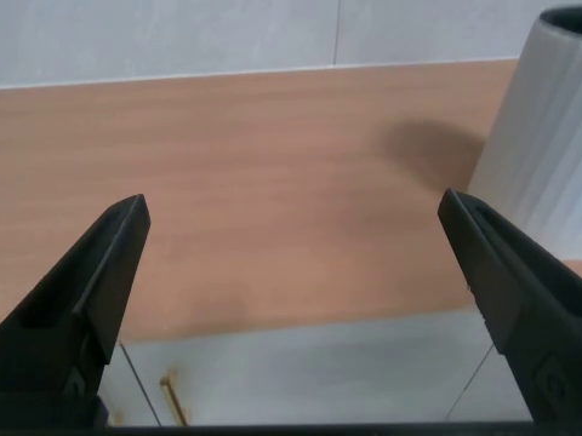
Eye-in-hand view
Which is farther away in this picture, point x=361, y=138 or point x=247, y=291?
Point x=361, y=138
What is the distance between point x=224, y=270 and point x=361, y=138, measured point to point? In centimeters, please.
32.3 cm
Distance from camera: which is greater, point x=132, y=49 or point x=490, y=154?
Point x=132, y=49
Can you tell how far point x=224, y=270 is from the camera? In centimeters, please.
38.7 cm
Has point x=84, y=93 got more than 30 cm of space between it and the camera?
Yes
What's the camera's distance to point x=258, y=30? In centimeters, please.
75.1 cm
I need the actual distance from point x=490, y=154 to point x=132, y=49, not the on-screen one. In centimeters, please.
64.1 cm
